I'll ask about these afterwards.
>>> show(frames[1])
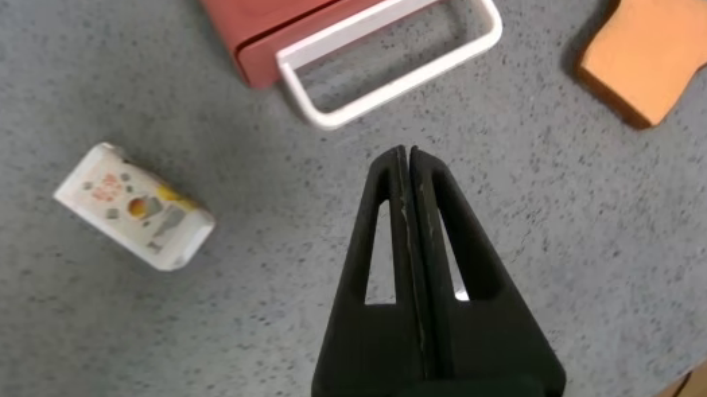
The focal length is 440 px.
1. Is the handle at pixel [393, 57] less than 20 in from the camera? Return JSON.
{"estimate": true}
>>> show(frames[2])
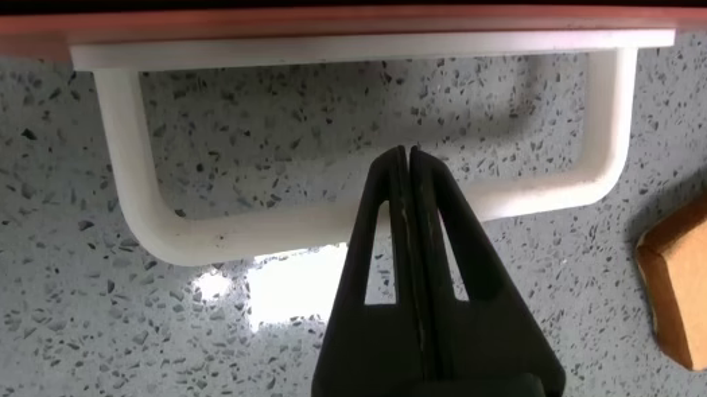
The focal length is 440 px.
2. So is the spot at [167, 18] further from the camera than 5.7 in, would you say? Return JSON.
{"estimate": false}
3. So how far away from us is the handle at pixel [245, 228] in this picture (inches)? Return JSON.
{"estimate_in": 4.4}
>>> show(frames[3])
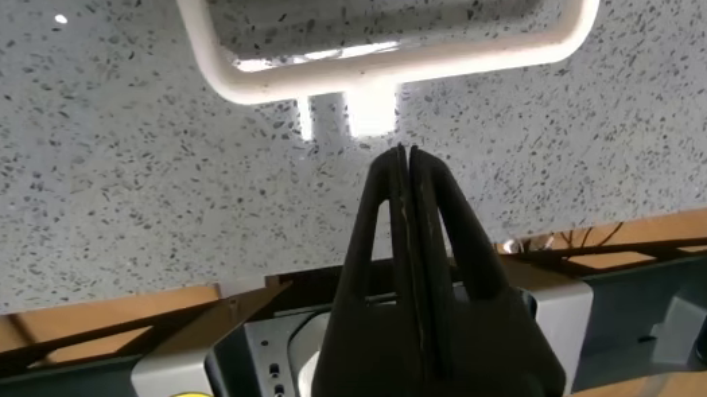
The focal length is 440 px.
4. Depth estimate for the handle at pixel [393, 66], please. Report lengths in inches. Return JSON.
{"estimate_in": 6.3}
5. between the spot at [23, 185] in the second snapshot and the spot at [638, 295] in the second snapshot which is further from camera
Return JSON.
{"estimate": "spot at [638, 295] in the second snapshot"}
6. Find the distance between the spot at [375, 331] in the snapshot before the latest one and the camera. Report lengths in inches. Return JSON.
{"estimate_in": 2.8}
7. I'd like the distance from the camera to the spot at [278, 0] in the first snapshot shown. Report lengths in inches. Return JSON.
{"estimate_in": 9.4}
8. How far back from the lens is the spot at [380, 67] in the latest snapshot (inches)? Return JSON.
{"estimate_in": 6.3}
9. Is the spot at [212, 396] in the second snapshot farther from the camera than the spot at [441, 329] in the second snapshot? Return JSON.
{"estimate": true}
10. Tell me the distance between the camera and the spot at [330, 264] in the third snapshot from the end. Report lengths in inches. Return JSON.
{"estimate_in": 12.2}
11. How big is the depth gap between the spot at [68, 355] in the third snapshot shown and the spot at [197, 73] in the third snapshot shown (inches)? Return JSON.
{"estimate_in": 5.7}
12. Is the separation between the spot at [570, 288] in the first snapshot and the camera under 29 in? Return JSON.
{"estimate": true}
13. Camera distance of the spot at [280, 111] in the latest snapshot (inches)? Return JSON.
{"estimate_in": 7.8}
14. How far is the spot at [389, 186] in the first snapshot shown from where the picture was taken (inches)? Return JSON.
{"estimate_in": 4.2}
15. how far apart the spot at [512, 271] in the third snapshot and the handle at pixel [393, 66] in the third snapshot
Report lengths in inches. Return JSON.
{"estimate_in": 10.5}
